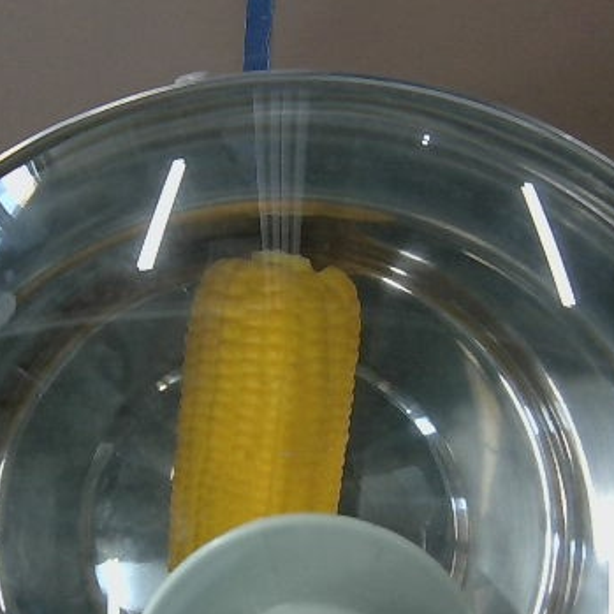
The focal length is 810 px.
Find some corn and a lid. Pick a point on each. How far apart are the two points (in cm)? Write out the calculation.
Corn: pixel (275, 322), depth ≈ 22.1 cm
Lid: pixel (577, 423), depth ≈ 24.1 cm
Difference in the image plane ≈ 9.5 cm
Depth difference = 24.1 - 22.1 = 2.0 cm
Total distance = √(difference in the image plane² + depth difference²) = √(9.5² + 2.0²) = 9.7 cm
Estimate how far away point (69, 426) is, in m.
0.27
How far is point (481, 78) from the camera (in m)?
0.31
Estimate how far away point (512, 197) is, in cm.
19.7
